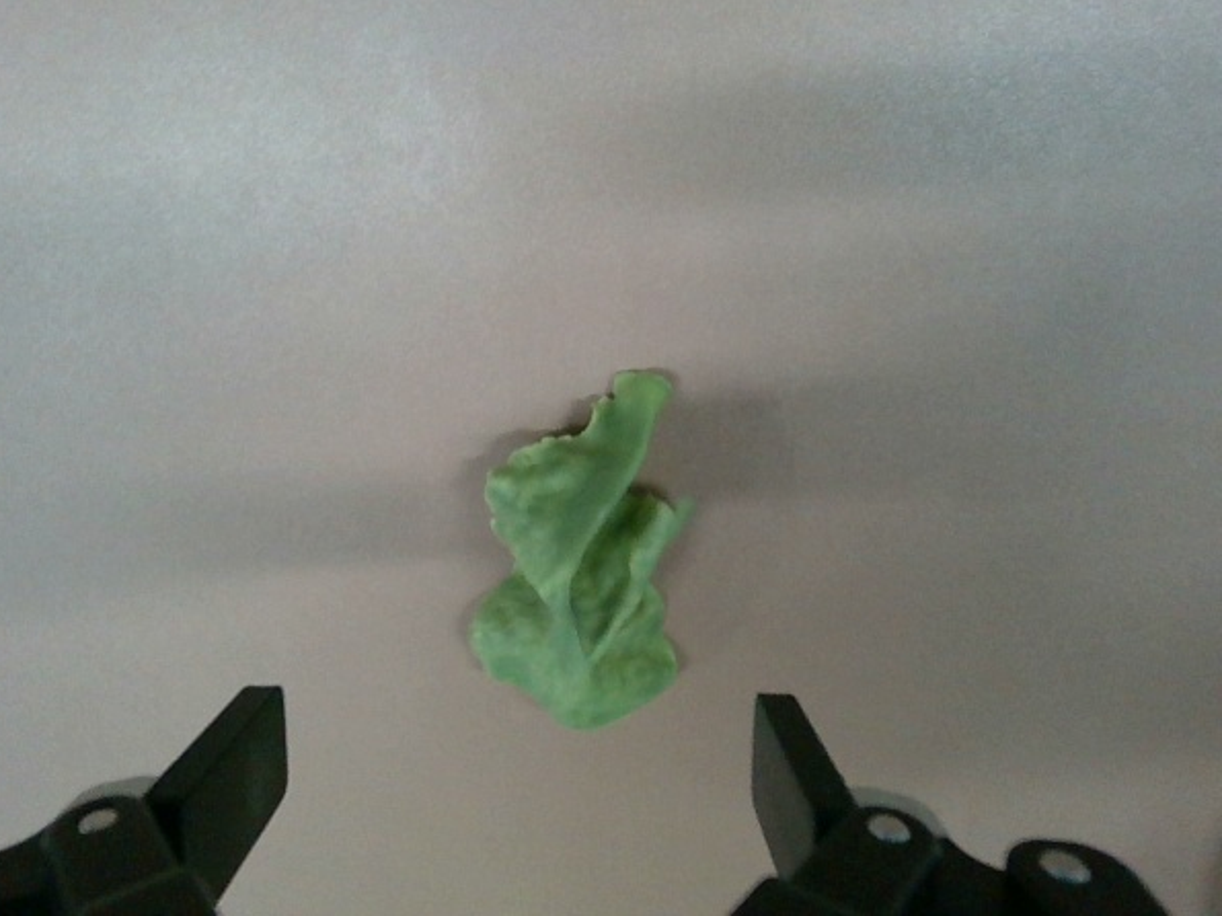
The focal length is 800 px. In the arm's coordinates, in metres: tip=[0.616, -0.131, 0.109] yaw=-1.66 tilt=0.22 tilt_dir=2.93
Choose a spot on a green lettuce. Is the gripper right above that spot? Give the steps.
Green lettuce: at (571, 627)
Spot straight below the gripper: (543, 561)
Error right in the image ≈ 0.008 m
Error up in the image ≈ -0.019 m
Image right, in the arm's axes = (cos(yaw), sin(yaw)) = (cos(-1.66), sin(-1.66)) = (-0.089, -0.996)
Image up, in the arm's axes = (-sin(yaw), cos(yaw)) = (0.996, -0.089)
Move = error right × image right + error up × image up = 0.008 × (-0.089, -0.996) + (-0.019) × (0.996, -0.089) = (-0.020, -0.006) m
Goal = tip + move = (0.616, -0.131) + (-0.020, -0.006) = (0.596, -0.137) m
Distance to move = √((-0.020)² + (-0.006)²) = 0.021 m
Lined up (within 0.02 m)? 0.021 ≥ 0.02, so no
